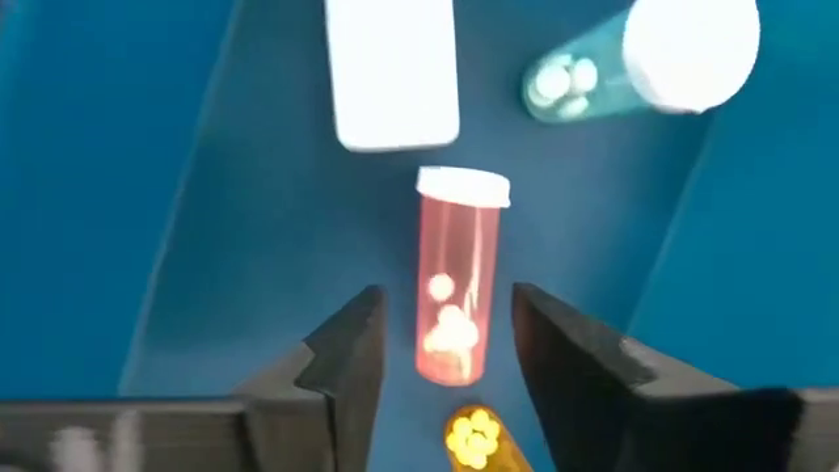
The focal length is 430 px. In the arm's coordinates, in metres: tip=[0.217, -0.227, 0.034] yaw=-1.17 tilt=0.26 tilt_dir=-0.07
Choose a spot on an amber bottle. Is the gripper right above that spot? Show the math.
Amber bottle: pixel (477, 439)
Where the gripper would land: (451, 294)
Gap right in the picture ≈ 0.015 m
Gap up in the picture ≈ -0.063 m
Picture right, in the arm's axes = (cos(yaw), sin(yaw)) = (cos(-1.17), sin(-1.17)) = (0.390, -0.921)
Picture up, in the arm's axes = (-sin(yaw), cos(yaw)) = (0.921, 0.390)
Move = gap right · picture right + gap up · picture up = 0.015 · (0.390, -0.921) + (-0.063) · (0.921, 0.390) = (-0.052, -0.038) m
New position = tip + move = (0.217, -0.227) + (-0.052, -0.038) = (0.165, -0.265) m
Distance to move = √((-0.052)² + (-0.038)²) = 0.064 m
Lined up (within 0.02 m)? 0.064 ≥ 0.02, so no
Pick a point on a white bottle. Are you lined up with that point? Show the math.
White bottle: pixel (391, 72)
Where the gripper would land: (451, 294)
Gap right in the picture ≈ -0.016 m
Gap up in the picture ≈ 0.060 m
Picture right, in the arm's axes = (cos(yaw), sin(yaw)) = (cos(-1.17), sin(-1.17)) = (0.390, -0.921)
Picture up, in the arm's axes = (-sin(yaw), cos(yaw)) = (0.921, 0.390)
Move = gap right · picture right + gap up · picture up = -0.016 · (0.390, -0.921) + 0.060 · (0.921, 0.390) = (0.049, 0.038) m
New position = tip + move = (0.217, -0.227) + (0.049, 0.038) = (0.266, -0.189) m
Distance to move = √(0.049² + 0.038²) = 0.062 m
Lined up (within 0.02 m)? 0.062 ≥ 0.02, so no
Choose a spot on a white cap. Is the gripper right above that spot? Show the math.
White cap: pixel (464, 186)
Where the gripper would land: (451, 294)
Gap right in the picture ≈ 0.003 m
Gap up in the picture ≈ 0.029 m
Picture right, in the arm's axes = (cos(yaw), sin(yaw)) = (cos(-1.17), sin(-1.17)) = (0.390, -0.921)
Picture up, in the arm's axes = (-sin(yaw), cos(yaw)) = (0.921, 0.390)
Move = gap right · picture right + gap up · picture up = 0.003 · (0.390, -0.921) + 0.029 · (0.921, 0.390) = (0.028, 0.009) m
New position = tip + move = (0.217, -0.227) + (0.028, 0.009) = (0.245, -0.218) m
Distance to move = √(0.028² + 0.009²) = 0.029 m
Lined up (within 0.02 m)? 0.029 ≥ 0.02, so no
